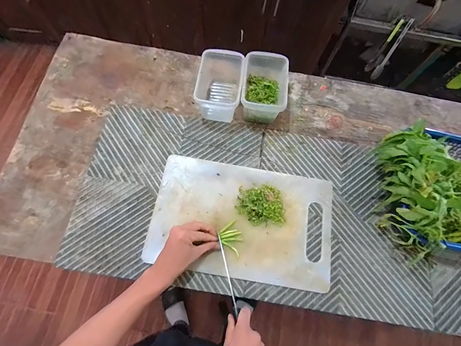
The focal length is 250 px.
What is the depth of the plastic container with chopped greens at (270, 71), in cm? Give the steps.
Opposite edges: (268, 52), (261, 122)
Real size: about 17.7 cm
Size in the image = sqrt((268 - 261)^2 + (122 - 52)^2) = 70 px
Distance from the camera = focal length * real size / size in the image = 250 * 17.7 / 70 = 63.2 cm
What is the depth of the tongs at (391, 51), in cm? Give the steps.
Opposite edges: (413, 18), (371, 80)
Real size: about 34.8 cm
Size in the image = sqrt((413 - 371)^2 + (80 - 18)^2) = 75 px
Distance from the camera = focal length * real size / size in the image = 250 * 34.8 / 75 = 116.0 cm
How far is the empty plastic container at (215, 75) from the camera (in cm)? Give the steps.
Opposite edges: (224, 49), (213, 120)
Real size: about 18.0 cm
Size in the image = sqrt((224 - 213)^2 + (120 - 49)^2) = 72 px
Distance from the camera = focal length * real size / size in the image = 250 * 18.0 / 72 = 62.5 cm
